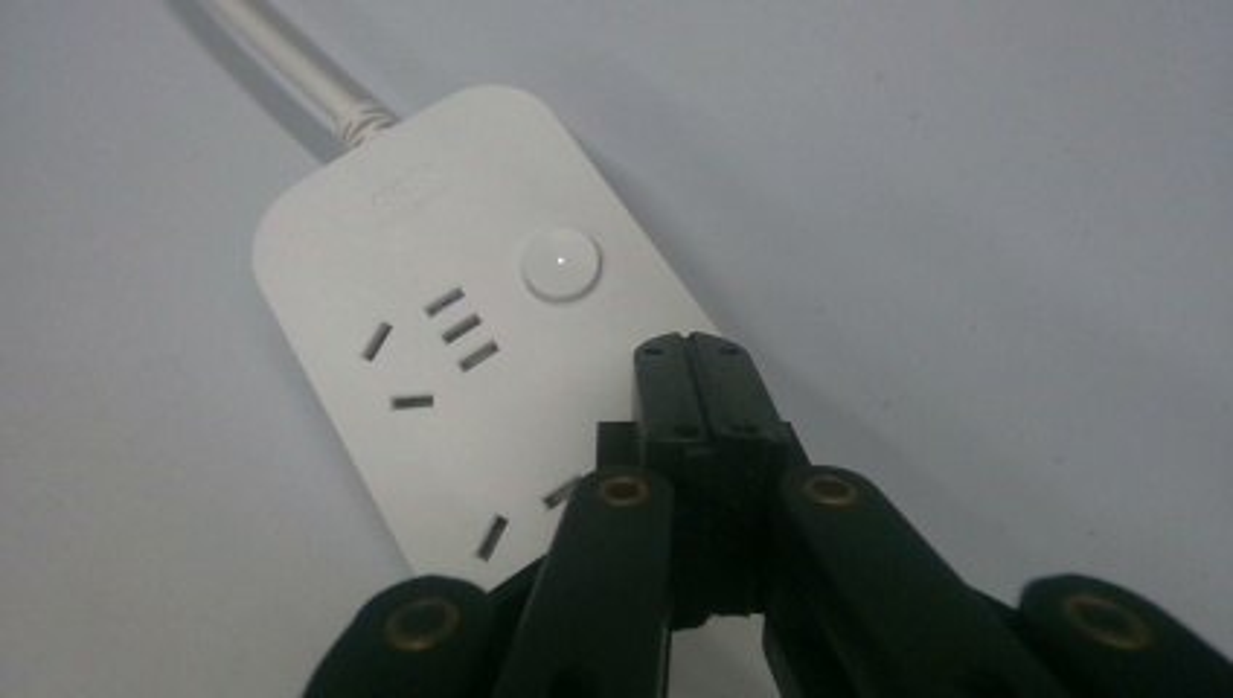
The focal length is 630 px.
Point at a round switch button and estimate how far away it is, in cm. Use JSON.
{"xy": [562, 266], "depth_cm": 11.8}
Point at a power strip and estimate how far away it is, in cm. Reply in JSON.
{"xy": [376, 274], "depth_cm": 12.0}
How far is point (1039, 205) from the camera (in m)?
0.153
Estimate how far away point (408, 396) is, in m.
0.113
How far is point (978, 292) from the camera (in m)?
0.148
